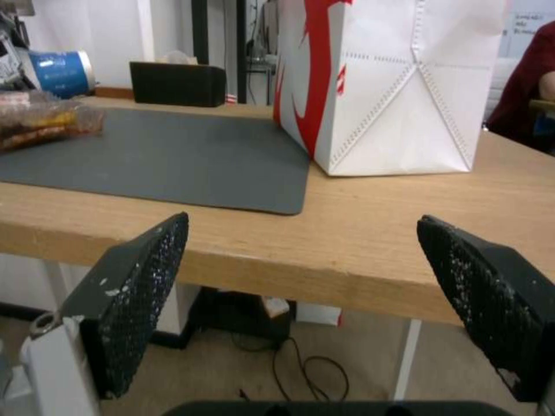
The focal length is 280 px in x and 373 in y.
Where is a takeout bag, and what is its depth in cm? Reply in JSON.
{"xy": [382, 80], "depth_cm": 30.3}
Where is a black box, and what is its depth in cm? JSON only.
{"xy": [174, 84], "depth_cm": 72.7}
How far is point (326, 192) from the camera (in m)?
0.289
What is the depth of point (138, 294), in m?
0.084
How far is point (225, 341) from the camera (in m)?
1.221
